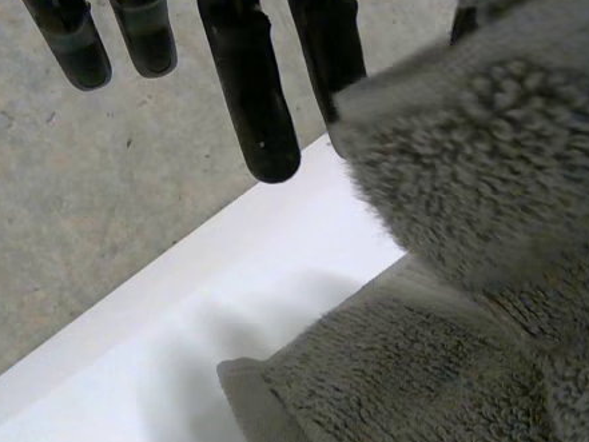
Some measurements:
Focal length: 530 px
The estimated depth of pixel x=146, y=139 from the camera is 0.478 metres.
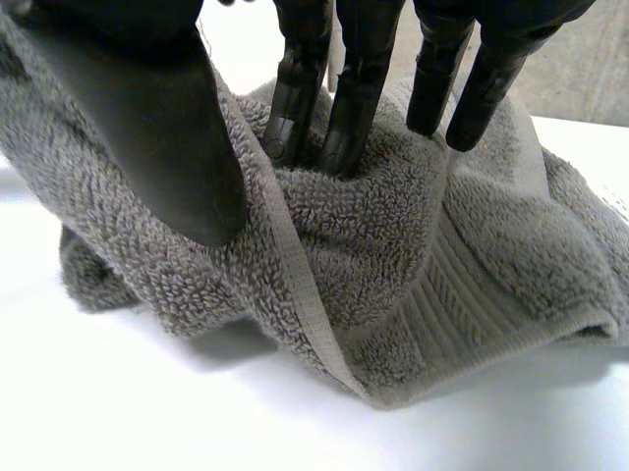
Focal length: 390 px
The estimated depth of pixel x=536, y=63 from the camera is 0.597 metres.
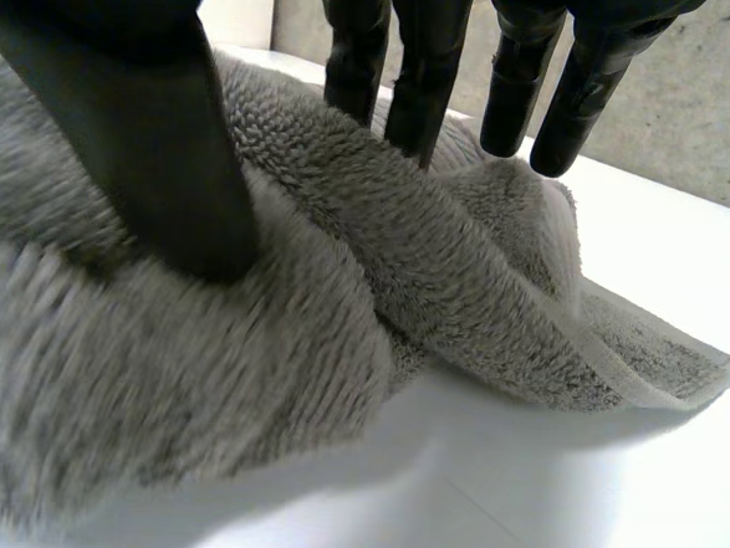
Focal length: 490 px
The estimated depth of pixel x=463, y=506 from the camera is 0.161 metres.
